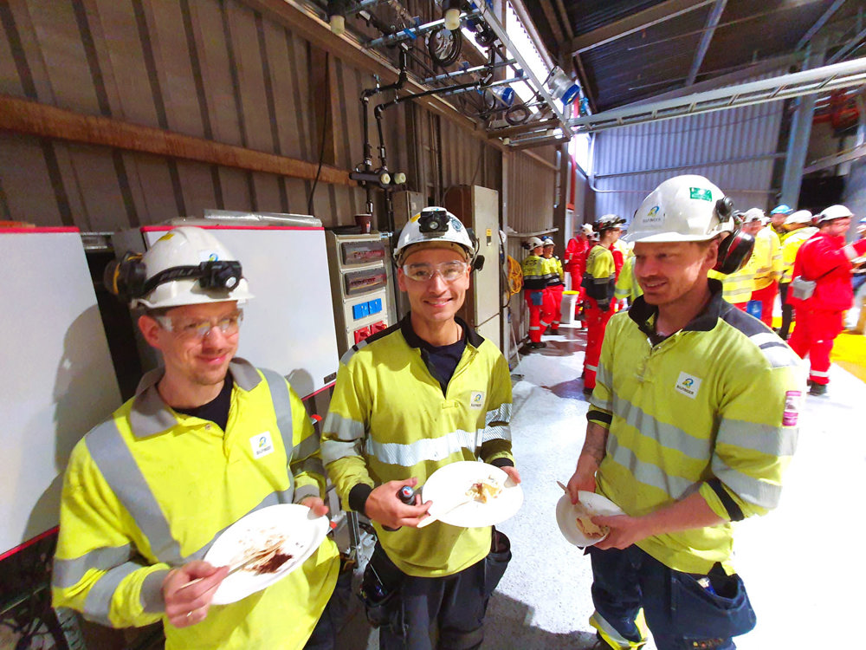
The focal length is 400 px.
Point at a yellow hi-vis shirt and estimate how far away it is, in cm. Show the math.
Position in the image: (695, 423)
Opposite edges: (693, 571), (711, 280)
Size in the image = √((711 - 693)² + (571 - 280)²) = 292 px
Actual size ≈ 55.8 cm
Distance = focal length · actual size / size in the image = 400 · 55.8 / 292 = 76.4 cm
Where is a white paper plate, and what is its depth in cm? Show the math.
Position in the image: (255, 537)
Opposite edges: (214, 594), (326, 516)
Size in the image = √((326 - 214)² + (594 - 516)²) = 136 px
Actual size ≈ 24.5 cm
Distance = focal length · actual size / size in the image = 400 · 24.5 / 136 = 72.1 cm
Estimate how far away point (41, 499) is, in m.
0.696
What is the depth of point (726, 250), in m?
0.808
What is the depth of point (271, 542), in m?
0.712
